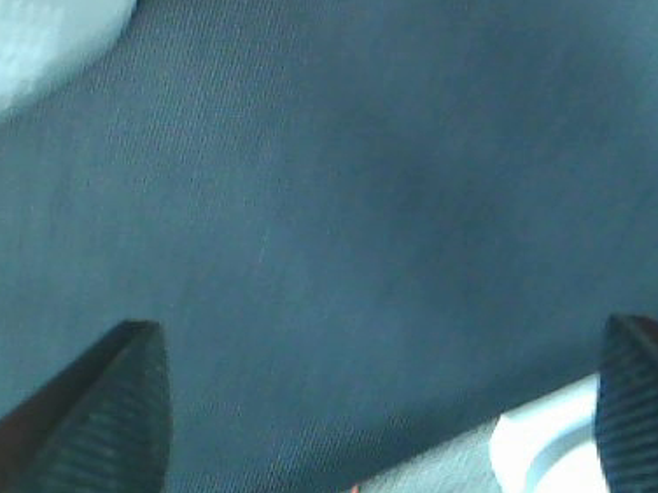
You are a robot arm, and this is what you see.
please estimate depth for the surface at (655, 380)
In m, please. -> 0.100
please estimate depth for the surface at (261, 240)
In m, please. -> 0.357
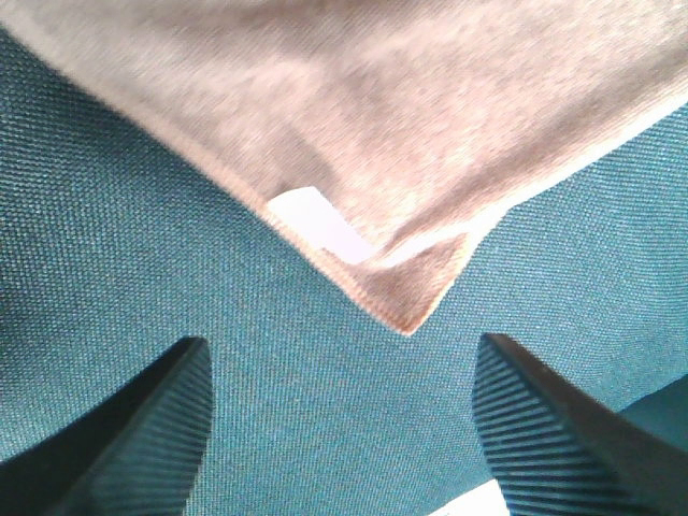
please estimate depth for the surface at (177, 438)
In m, please. -> 0.097
please estimate depth for the surface at (87, 283)
In m, please. -> 0.192
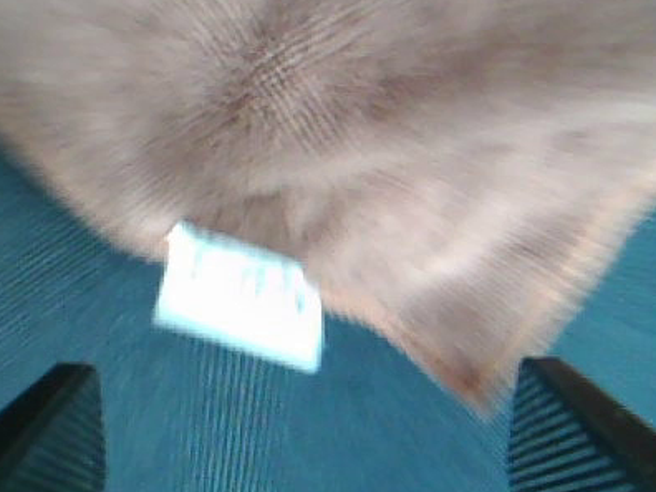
please estimate depth for the surface at (534, 93)
In m, please. -> 0.153
please estimate depth for the surface at (242, 491)
In m, please. -> 0.220
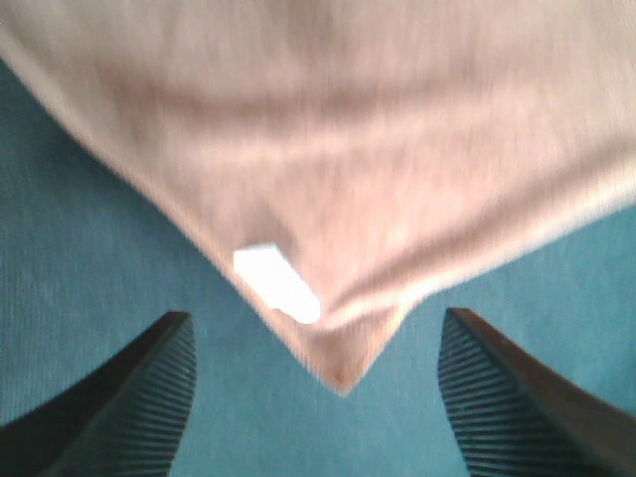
please estimate depth for the surface at (153, 87)
In m, please. -> 0.169
please estimate depth for the surface at (611, 424)
In m, please. -> 0.071
